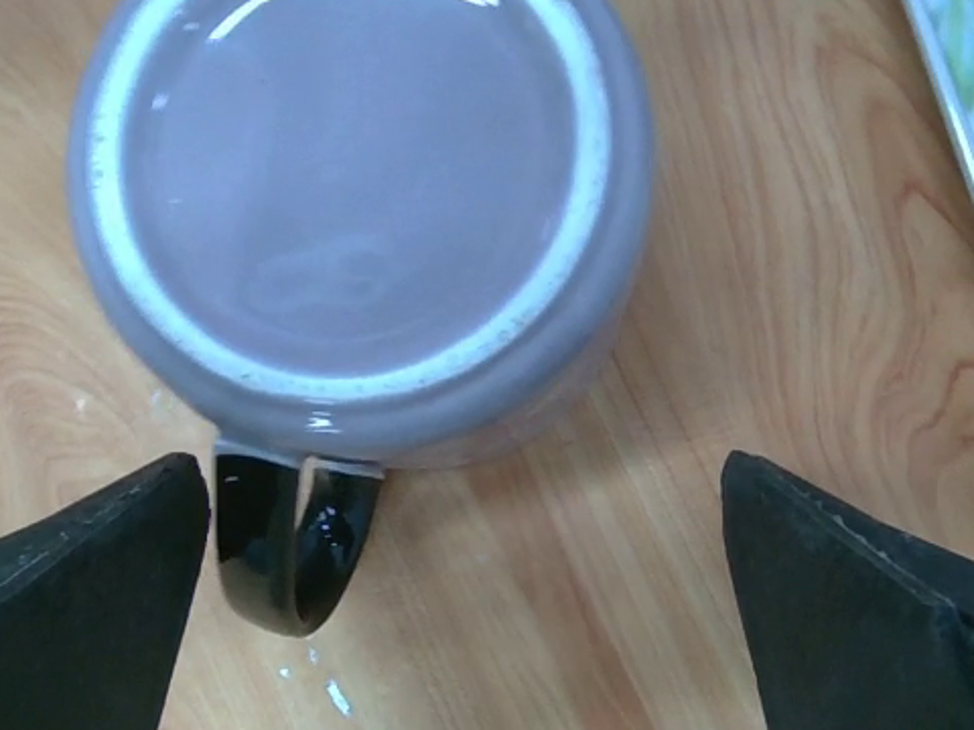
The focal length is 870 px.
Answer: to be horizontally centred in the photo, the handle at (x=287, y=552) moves right.
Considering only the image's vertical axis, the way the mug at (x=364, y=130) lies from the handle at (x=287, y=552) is up.
